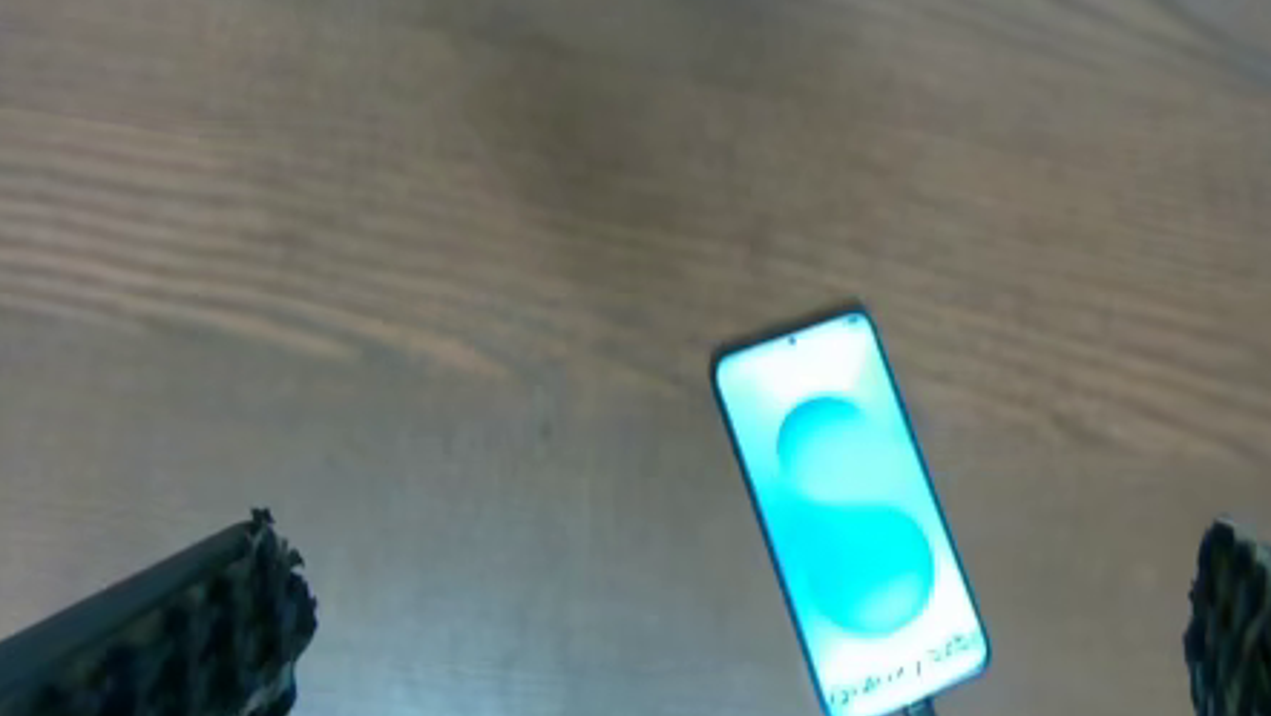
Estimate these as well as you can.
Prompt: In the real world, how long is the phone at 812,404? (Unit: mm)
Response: Estimated 162 millimeters.

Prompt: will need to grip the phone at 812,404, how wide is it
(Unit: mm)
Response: Maybe 75 millimeters.

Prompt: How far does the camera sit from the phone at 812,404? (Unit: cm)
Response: About 39.6 centimeters.

